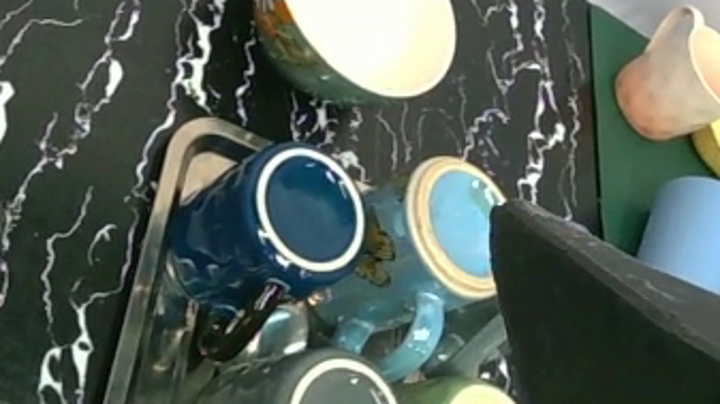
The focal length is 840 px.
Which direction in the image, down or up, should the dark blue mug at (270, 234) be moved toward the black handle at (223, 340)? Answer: down
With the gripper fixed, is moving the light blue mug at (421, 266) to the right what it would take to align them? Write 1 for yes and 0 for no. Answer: 0
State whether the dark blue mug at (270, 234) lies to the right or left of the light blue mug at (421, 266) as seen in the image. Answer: left
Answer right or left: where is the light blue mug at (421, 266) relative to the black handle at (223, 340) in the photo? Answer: right
